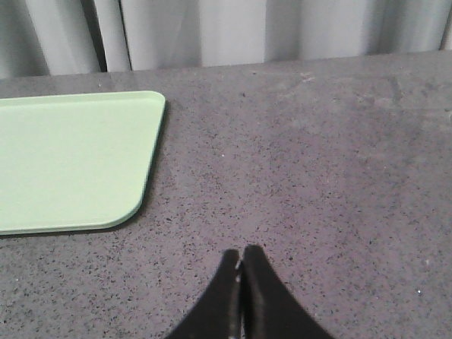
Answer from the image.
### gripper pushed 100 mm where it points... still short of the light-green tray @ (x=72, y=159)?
yes

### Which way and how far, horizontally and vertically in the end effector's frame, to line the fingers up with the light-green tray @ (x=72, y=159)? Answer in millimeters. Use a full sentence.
The sideways and vertical offset from the gripper's axis to the light-green tray @ (x=72, y=159) is 204 mm to the left and 70 mm down.

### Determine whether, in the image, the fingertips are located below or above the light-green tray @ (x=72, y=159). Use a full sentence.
In the image, the fingertips are below the light-green tray @ (x=72, y=159).

